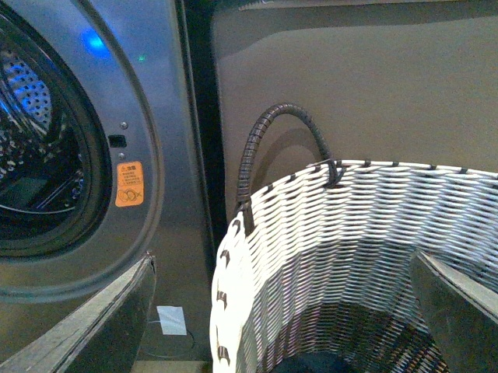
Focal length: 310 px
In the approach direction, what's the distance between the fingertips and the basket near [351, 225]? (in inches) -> 10.1in
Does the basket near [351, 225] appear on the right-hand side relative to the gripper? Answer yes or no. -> Yes
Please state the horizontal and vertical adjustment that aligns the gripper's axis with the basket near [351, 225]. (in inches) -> Right 5.0in / down 6.9in
